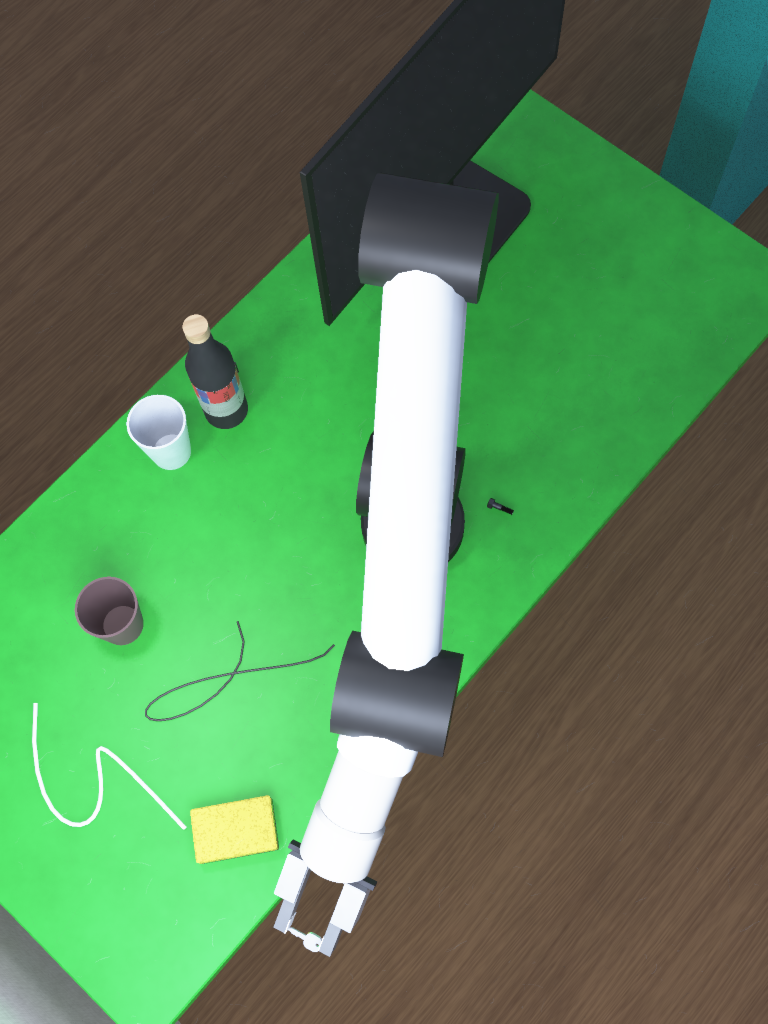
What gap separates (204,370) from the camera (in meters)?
1.481

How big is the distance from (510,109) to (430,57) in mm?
338

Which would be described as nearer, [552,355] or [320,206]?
[320,206]

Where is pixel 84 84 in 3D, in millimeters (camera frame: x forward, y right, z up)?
(2716, -672, 960)

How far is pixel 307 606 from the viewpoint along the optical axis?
1540 mm

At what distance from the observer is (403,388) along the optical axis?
1092mm

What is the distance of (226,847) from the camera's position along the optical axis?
1416 millimetres

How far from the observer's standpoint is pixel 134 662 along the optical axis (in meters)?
1.522

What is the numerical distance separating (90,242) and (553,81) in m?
1.073

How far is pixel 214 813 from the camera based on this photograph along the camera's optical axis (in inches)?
56.30

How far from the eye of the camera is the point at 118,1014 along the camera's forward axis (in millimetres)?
1382

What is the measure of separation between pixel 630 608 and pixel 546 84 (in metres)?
1.203

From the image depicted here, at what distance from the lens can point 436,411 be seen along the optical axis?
3.593 ft

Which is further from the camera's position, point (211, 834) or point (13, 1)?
point (13, 1)

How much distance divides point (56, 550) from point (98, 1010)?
0.652 m

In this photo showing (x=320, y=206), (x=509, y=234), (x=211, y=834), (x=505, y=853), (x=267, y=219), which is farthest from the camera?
(x=267, y=219)

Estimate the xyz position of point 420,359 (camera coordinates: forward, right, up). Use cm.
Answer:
(108.5, 3.3, 13.7)
